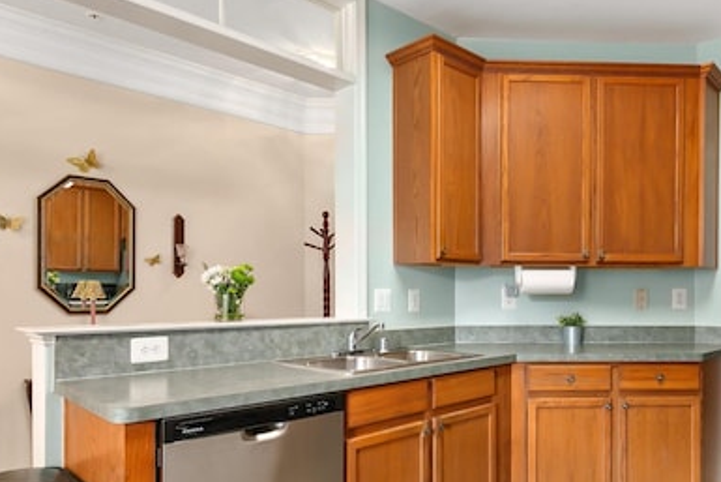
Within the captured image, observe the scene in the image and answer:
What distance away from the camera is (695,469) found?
2515 mm

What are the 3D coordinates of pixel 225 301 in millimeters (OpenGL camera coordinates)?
(-559, -267, -2532)

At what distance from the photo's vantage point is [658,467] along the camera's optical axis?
100.0 inches

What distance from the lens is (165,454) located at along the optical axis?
5.20 feet

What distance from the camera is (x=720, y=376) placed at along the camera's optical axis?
2728 millimetres

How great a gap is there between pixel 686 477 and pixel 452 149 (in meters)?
2.01

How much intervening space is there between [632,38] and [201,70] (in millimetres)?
2906

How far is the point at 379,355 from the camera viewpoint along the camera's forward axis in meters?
2.65

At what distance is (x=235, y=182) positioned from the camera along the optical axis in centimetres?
455

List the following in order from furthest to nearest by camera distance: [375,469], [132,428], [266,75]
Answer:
[266,75] > [375,469] > [132,428]

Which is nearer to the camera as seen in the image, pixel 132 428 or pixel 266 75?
pixel 132 428

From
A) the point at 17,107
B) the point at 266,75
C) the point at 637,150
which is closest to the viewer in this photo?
the point at 637,150

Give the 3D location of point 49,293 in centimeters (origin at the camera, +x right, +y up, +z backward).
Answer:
(-181, -33, -368)

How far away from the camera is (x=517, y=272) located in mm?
3065

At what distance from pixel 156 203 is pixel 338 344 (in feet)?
6.80

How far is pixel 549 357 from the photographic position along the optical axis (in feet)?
8.65

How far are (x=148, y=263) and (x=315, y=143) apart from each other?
167cm

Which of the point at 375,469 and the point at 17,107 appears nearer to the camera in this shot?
the point at 375,469

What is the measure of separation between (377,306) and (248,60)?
1.26 metres

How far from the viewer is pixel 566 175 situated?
2.98 metres

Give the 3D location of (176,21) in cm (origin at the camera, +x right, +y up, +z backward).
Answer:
(-67, 81, -237)

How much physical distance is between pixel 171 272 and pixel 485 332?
226cm

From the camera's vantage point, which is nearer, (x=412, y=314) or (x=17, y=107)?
(x=412, y=314)
